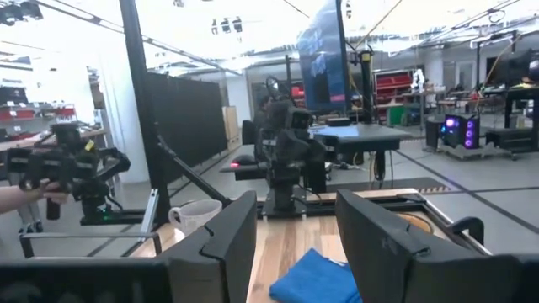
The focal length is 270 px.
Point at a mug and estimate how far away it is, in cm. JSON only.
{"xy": [197, 211], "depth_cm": 66.8}
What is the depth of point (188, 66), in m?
4.776
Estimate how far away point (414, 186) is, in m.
3.322
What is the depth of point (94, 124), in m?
3.907
